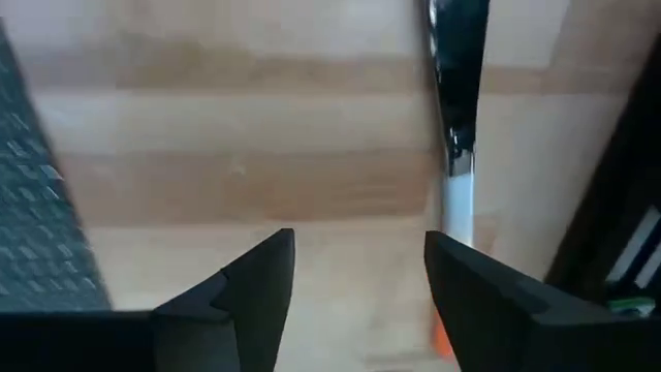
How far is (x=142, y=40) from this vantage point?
8.0 cm

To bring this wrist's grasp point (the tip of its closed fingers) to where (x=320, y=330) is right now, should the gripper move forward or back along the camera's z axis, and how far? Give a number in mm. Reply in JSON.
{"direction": "forward", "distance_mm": 29}

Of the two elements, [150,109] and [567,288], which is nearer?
[150,109]

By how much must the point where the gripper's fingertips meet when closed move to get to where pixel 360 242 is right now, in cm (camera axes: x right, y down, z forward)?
(0.0, 0.0, 0.9)

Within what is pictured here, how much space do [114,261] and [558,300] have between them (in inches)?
4.84

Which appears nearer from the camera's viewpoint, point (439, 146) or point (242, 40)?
point (242, 40)

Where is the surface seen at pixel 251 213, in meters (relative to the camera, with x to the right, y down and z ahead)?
(-0.025, 0.008, 0.107)

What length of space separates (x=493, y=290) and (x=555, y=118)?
6.9 centimetres

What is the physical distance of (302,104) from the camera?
0.304 ft

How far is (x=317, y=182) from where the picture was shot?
0.345 feet

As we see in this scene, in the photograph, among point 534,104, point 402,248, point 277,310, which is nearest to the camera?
point 277,310

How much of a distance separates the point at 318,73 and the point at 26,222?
0.096 meters

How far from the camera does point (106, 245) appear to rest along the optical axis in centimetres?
10.6

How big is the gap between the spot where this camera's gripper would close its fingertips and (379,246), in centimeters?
1.4

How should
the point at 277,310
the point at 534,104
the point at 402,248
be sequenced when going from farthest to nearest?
the point at 402,248 > the point at 534,104 > the point at 277,310

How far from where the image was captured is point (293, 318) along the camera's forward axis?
0.133 m

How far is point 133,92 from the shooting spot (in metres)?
0.086

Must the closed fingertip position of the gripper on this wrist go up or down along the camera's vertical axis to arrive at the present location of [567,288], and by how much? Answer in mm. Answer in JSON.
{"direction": "down", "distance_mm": 25}

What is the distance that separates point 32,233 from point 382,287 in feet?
0.383

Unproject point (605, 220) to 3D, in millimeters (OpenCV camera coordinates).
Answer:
(104, 12, 126)

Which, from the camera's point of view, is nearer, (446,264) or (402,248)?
(446,264)

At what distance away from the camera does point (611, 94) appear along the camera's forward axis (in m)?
0.104

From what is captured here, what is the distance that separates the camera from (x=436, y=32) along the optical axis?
0.286 feet

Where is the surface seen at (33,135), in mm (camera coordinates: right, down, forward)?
(-78, -14, 87)

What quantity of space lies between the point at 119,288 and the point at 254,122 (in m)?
0.077

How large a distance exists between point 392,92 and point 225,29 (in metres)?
0.047

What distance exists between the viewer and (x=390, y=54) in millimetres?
90
